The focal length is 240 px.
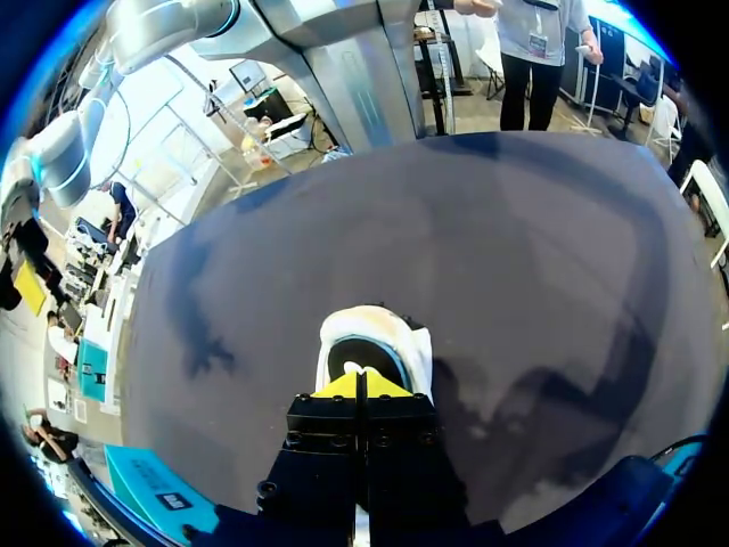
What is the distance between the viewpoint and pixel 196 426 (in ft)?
0.93

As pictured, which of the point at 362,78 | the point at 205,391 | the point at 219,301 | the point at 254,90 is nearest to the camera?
the point at 205,391

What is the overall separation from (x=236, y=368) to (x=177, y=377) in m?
0.19

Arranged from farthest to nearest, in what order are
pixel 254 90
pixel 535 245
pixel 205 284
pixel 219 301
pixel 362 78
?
pixel 254 90, pixel 362 78, pixel 205 284, pixel 219 301, pixel 535 245

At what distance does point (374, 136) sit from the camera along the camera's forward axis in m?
0.65

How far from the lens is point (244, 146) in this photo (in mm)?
1899

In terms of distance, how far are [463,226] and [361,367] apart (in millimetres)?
222

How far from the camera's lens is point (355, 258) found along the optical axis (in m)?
0.31

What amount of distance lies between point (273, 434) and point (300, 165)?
6.542ft

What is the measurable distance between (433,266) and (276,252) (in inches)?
9.56

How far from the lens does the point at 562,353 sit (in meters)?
0.18

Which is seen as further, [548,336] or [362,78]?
[362,78]

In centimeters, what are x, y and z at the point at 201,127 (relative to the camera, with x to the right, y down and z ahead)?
(-216.8, -203.6, 219.6)

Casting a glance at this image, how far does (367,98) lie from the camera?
1.725 ft

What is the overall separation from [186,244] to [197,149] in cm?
295.3

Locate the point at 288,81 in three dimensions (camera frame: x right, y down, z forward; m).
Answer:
(-0.824, -2.194, 1.911)

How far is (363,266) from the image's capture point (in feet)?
1.00

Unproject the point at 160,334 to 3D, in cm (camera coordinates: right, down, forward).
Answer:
(-48.4, 13.2, 41.2)

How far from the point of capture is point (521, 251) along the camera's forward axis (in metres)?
0.24

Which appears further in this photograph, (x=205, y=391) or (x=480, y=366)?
(x=205, y=391)

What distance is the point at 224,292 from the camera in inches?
14.79

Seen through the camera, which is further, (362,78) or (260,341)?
(362,78)

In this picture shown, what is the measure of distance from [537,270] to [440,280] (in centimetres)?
12.2
